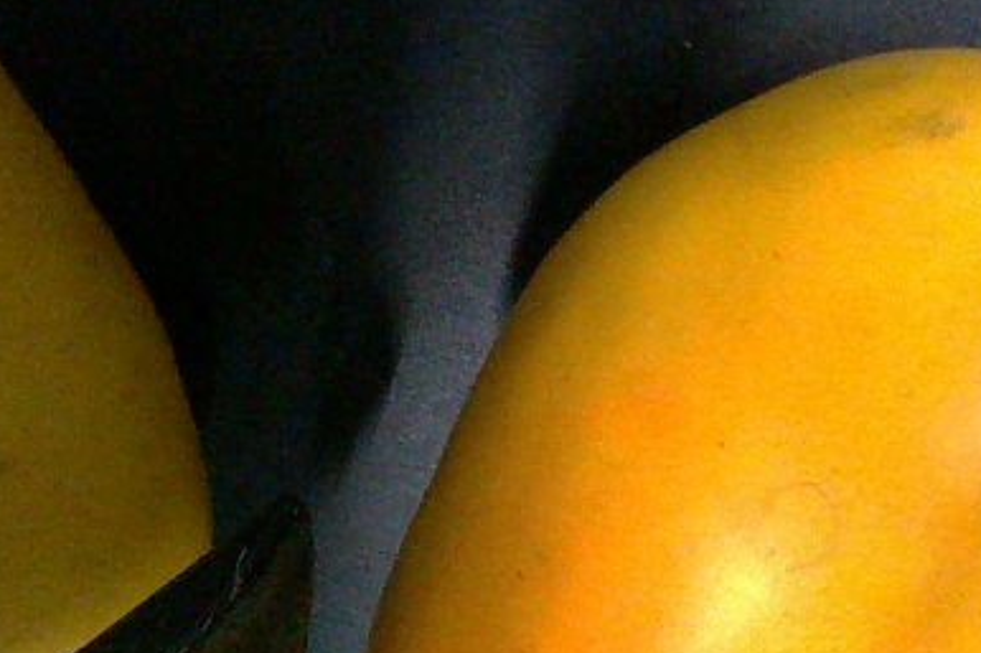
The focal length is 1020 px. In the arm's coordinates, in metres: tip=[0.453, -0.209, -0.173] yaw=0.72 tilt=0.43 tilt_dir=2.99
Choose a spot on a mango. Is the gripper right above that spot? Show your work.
Mango: pixel (847, 506)
Going straight down, the gripper lands at: (722, 541)
Offset right in the image ≈ 0.014 m
Offset up in the image ≈ 0.016 m
Image right, in the arm's axes = (cos(yaw), sin(yaw)) = (cos(0.72), sin(0.72)) = (0.752, 0.659)
Image up, in the arm's axes = (-sin(yaw), cos(yaw)) = (-0.659, 0.752)
Move = offset right · image right + offset up · image up = 0.014 · (0.752, 0.659) + 0.016 · (-0.659, 0.752) = (0.000, 0.021) m
Target = tip + move = (0.453, -0.209) + (0.000, 0.021) = (0.453, -0.188) m
Distance to move = √(0.000² + 0.021²) = 0.021 m
Lined up (within 0.02 m)? 0.021 ≥ 0.02, so no
